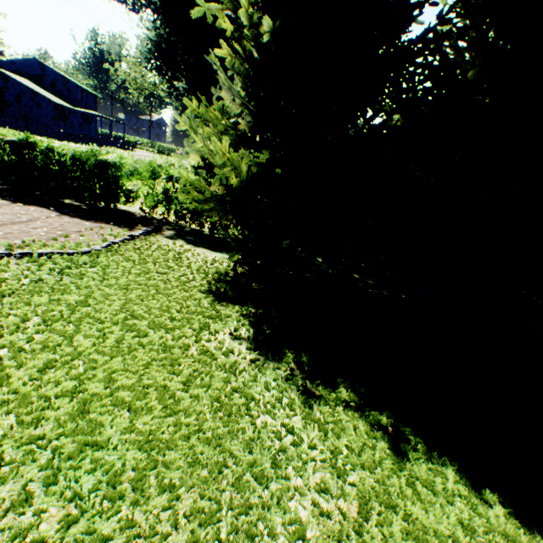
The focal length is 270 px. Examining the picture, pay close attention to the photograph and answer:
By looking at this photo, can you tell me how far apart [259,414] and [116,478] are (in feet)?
4.49

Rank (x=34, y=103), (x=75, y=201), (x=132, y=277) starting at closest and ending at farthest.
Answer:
(x=132, y=277)
(x=75, y=201)
(x=34, y=103)

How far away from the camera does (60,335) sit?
3.41m

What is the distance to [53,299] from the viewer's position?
406cm

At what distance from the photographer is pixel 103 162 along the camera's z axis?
8.70 meters

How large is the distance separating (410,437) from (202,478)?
234 cm

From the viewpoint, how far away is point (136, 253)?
21.1ft

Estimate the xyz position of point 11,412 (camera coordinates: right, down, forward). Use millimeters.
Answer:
(-2348, 1275, 2451)

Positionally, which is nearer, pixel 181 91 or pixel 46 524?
pixel 46 524

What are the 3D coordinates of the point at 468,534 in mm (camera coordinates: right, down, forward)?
(1655, 2210, 2277)

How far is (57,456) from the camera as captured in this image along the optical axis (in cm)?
222

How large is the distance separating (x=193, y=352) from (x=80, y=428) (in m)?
1.43

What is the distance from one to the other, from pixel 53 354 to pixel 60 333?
0.35 m

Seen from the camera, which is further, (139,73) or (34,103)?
(139,73)

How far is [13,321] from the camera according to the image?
340 centimetres

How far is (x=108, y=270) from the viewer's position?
5258 mm

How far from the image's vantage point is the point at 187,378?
318 centimetres

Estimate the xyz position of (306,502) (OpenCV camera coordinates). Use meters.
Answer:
(0.30, 1.96, 2.30)

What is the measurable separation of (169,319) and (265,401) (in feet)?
6.57

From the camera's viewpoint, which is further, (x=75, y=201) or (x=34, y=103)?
(x=34, y=103)

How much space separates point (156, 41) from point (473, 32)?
86.8 feet

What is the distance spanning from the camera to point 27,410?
246 centimetres

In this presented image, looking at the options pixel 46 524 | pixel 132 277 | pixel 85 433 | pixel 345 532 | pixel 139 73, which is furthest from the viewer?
pixel 139 73
